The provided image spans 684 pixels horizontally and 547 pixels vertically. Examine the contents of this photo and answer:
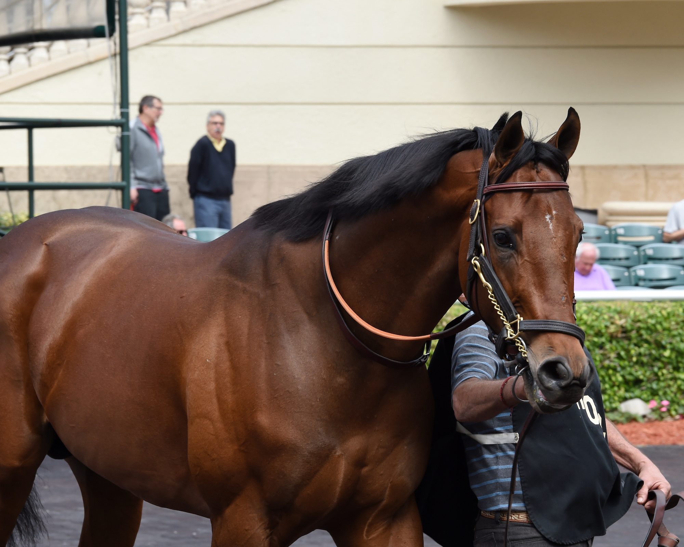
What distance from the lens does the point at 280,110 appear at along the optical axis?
21.5 meters

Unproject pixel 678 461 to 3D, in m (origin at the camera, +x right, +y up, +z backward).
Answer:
(2.32, -1.30, -11.55)

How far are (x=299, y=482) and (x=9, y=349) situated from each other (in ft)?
6.03

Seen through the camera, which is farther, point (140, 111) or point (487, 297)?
point (140, 111)

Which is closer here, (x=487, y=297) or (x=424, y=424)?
(x=487, y=297)

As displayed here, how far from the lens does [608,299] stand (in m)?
13.7

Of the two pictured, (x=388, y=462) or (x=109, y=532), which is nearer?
(x=388, y=462)

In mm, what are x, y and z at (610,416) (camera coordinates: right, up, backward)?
(2138, -1139, -13320)

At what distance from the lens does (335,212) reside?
15.6 ft

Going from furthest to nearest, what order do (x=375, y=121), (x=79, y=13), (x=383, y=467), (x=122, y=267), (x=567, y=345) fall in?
(x=375, y=121), (x=79, y=13), (x=122, y=267), (x=383, y=467), (x=567, y=345)

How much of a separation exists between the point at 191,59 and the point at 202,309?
54.3ft

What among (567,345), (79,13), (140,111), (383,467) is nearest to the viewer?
(567,345)

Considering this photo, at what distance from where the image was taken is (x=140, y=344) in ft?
17.2

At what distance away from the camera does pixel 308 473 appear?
14.7 feet

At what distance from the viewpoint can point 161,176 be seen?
17609mm

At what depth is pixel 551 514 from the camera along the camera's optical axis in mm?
4750

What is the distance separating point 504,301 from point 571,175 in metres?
18.4

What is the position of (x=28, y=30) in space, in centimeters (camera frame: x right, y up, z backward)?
(-193, 149, -1027)

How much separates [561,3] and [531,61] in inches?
34.6

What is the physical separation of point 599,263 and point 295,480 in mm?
13854

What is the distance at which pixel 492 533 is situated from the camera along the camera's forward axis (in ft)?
16.0

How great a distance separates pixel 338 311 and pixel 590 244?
10.6 m

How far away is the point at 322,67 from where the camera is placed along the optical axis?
850 inches
